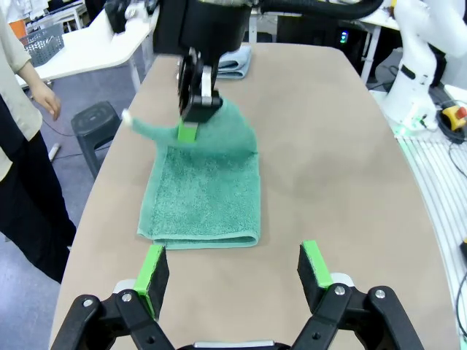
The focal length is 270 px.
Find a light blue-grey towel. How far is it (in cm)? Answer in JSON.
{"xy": [234, 63], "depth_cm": 64.8}
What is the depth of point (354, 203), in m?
0.396
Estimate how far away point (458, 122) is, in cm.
67.6
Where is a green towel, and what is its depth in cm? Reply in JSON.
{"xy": [201, 200], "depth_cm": 40.3}
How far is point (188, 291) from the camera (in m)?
0.321
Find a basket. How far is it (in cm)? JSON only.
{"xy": [42, 44], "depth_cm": 87.8}
